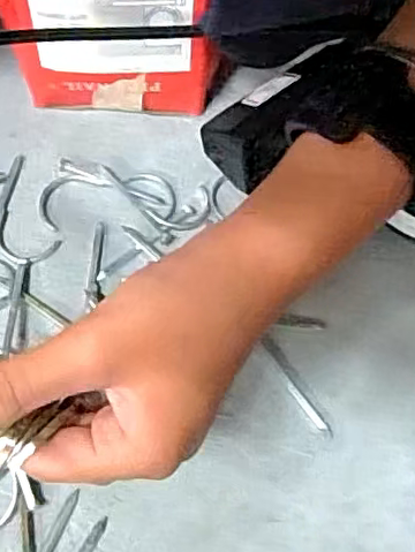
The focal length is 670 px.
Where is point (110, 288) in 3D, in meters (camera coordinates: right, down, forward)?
(-0.054, 0.007, 0.362)

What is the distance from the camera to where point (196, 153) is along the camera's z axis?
1.319ft

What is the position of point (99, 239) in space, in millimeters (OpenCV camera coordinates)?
(-61, -21, 369)

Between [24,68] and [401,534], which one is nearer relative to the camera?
[401,534]

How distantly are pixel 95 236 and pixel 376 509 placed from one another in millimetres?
198

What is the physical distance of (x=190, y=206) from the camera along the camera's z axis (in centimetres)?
38.3

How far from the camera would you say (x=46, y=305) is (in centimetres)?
35.3

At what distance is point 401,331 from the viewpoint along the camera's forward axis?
36.6 centimetres

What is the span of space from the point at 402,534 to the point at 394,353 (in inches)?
3.47

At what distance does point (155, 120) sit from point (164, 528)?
9.25 inches

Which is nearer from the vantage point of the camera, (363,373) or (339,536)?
(339,536)

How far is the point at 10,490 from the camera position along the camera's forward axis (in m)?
0.313

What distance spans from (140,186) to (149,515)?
0.591 ft

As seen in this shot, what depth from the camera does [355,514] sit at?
0.325 metres

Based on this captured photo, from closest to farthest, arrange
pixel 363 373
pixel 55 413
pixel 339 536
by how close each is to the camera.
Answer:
1. pixel 55 413
2. pixel 339 536
3. pixel 363 373

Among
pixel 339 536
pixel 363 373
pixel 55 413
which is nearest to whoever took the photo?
pixel 55 413

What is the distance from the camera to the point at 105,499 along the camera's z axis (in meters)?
0.319

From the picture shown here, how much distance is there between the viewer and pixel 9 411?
21.3 centimetres

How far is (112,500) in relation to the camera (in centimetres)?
31.9

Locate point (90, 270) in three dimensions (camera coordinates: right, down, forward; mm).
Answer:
(-65, -3, 362)

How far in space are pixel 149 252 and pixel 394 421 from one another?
152 millimetres

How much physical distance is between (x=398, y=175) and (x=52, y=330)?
0.199m

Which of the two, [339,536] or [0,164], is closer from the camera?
[339,536]
